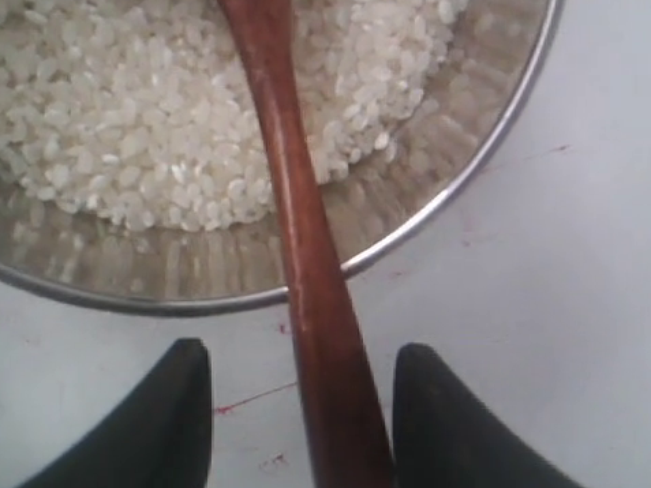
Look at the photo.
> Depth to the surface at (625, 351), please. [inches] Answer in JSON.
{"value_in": 9.2}
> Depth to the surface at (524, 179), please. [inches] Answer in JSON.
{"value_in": 8.3}
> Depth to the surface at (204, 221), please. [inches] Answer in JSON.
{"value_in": 5.9}
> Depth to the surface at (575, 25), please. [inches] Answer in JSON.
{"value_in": 8.1}
